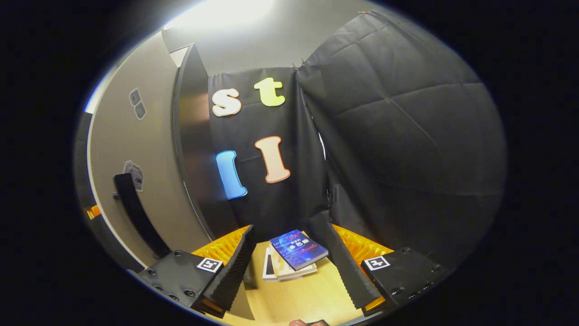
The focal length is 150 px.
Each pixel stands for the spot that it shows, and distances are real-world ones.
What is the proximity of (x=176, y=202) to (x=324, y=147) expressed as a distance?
0.847 metres

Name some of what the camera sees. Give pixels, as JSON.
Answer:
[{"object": "door handle", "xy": [135, 215]}]

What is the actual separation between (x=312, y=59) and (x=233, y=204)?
1193 mm

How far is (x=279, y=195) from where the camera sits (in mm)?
939

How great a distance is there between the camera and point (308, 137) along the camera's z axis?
3.108 feet

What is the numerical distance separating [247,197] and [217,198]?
0.420m

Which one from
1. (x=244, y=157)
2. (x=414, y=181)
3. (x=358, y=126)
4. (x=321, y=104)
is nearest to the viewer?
(x=414, y=181)

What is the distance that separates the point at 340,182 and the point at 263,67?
3.700ft

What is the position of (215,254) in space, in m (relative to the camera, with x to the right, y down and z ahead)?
(-0.058, 0.076, 0.080)

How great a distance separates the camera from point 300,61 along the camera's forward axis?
0.938m

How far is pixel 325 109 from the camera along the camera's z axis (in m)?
0.738

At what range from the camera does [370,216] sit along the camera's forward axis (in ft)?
2.103

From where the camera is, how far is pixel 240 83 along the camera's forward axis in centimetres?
82.0

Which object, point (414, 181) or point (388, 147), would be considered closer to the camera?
point (414, 181)

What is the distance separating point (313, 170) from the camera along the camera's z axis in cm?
94.5

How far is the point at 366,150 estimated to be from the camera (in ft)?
1.857

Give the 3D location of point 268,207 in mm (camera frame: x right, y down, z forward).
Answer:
(-148, 303, 914)

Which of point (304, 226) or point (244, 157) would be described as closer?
point (244, 157)
